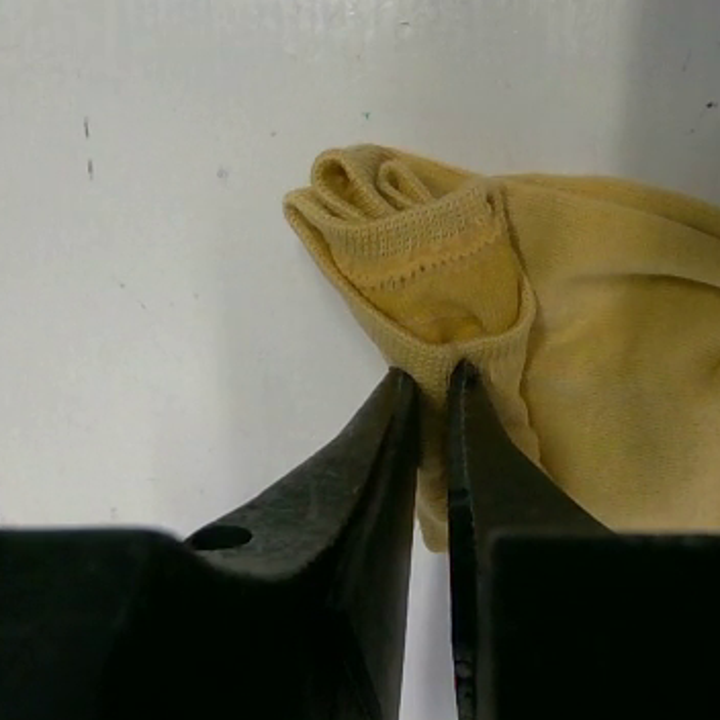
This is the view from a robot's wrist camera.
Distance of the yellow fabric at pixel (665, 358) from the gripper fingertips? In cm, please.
4.3 centimeters

